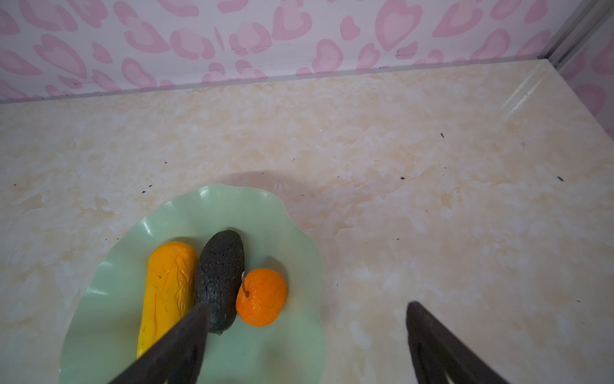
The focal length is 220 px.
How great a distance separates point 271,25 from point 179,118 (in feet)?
0.712

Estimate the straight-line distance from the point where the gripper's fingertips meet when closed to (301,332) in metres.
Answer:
0.114

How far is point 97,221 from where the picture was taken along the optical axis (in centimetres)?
30.3

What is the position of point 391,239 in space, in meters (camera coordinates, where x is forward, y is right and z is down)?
(0.259, 0.103, 0.053)

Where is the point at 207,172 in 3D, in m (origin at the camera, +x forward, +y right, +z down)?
(0.324, -0.147, -0.027)

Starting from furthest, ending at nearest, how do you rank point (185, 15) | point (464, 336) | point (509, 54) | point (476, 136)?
point (509, 54) → point (185, 15) → point (476, 136) → point (464, 336)

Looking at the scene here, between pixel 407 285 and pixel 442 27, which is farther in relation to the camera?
pixel 442 27

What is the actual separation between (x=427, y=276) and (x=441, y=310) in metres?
0.032

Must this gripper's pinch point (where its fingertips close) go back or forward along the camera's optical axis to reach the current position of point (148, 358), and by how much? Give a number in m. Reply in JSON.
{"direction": "back", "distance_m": 0.028}

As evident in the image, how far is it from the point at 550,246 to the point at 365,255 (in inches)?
8.10

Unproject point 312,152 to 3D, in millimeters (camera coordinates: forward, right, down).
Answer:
(324, 12, -55)

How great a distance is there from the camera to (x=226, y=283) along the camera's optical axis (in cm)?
21.0

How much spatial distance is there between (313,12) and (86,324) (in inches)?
18.18

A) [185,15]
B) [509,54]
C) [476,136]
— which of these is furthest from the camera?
[509,54]

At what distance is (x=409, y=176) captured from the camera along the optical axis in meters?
0.294

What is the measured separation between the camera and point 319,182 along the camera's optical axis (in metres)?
0.301

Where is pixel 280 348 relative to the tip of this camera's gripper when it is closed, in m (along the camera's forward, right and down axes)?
(0.109, -0.022, 0.088)

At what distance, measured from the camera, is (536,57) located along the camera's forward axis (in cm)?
40.2

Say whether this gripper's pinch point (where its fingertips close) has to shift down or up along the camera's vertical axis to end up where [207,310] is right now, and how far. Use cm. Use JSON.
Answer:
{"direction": "down", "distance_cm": 5.3}

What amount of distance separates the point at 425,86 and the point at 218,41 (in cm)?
36.7

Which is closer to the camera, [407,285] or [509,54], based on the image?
[407,285]

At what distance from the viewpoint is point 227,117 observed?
371mm

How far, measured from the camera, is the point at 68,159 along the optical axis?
35.8cm

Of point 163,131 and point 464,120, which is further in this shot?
point 163,131

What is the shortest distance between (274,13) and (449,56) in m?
0.328

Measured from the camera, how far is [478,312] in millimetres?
220

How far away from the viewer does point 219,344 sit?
0.222m
